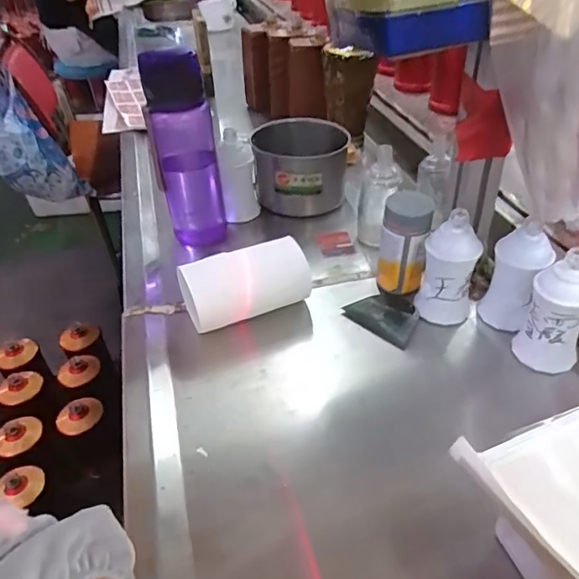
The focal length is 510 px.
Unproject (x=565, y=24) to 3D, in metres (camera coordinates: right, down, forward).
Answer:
(0.198, -0.190, 0.361)

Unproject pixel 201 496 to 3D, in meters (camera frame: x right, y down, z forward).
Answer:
(-0.094, 0.223, 0.543)

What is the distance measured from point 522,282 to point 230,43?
4.718 feet

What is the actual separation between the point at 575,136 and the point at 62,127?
1686 mm

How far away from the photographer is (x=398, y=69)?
105.9 cm

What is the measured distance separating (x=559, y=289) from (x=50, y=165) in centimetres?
122.9

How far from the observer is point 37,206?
2.17 m

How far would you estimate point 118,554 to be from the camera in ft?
0.98

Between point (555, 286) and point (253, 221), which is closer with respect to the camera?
point (555, 286)

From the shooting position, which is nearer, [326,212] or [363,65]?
[326,212]

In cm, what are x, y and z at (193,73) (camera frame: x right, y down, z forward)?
(-9.9, -22.5, 54.5)

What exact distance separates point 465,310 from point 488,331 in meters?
0.03

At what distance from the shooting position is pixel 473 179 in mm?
533

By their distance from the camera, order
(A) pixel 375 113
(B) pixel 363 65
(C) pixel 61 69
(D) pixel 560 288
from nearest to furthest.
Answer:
(D) pixel 560 288
(B) pixel 363 65
(A) pixel 375 113
(C) pixel 61 69

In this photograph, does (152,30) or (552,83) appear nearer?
(552,83)

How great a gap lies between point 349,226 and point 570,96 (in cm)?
35.1

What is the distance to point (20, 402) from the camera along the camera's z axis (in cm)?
104.3

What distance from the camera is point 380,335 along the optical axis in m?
0.52

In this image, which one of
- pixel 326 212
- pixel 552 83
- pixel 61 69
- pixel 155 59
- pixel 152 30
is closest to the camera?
pixel 552 83

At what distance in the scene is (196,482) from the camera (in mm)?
545

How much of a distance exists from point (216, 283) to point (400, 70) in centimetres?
76.7

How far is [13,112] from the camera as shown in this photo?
1183mm

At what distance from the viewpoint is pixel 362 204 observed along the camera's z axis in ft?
2.19
